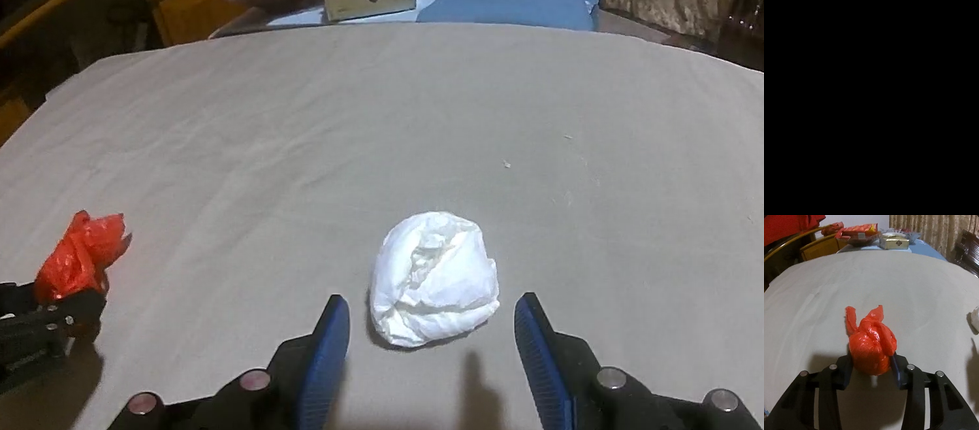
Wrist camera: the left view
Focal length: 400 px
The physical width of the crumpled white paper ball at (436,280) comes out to 5.6 centimetres.
